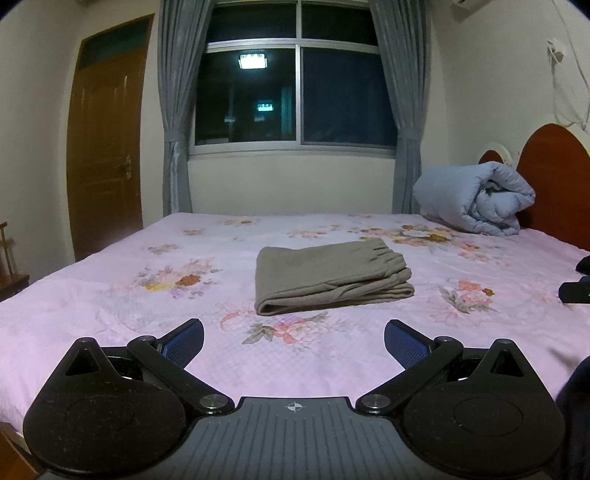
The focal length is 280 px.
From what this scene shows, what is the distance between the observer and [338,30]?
1.633m

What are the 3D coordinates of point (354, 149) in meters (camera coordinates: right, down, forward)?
(0.436, -0.798, 1.918)

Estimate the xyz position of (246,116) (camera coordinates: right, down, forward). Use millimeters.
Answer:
(-365, -1031, 1832)

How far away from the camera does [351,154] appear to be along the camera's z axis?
75.87 inches

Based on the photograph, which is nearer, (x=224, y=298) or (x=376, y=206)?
(x=224, y=298)

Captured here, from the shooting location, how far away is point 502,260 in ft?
2.238

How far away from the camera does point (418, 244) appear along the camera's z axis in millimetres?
825

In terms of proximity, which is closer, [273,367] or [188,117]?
[273,367]

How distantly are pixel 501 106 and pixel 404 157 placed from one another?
2.763 feet

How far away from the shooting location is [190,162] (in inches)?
72.03

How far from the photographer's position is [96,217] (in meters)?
1.826

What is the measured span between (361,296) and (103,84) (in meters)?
2.517

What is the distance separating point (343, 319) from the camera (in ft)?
1.305

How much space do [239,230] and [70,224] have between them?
1.925 metres

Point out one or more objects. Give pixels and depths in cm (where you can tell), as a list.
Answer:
- wooden door (107,147): 169.1 cm
- pink floral bedspread (110,317): 37.4 cm
- rolled pale-blue duvet (479,199): 97.9 cm
- red headboard (556,173)

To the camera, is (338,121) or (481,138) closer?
(481,138)

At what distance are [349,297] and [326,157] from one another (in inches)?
64.76

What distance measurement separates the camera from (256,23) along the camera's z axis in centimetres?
158.5
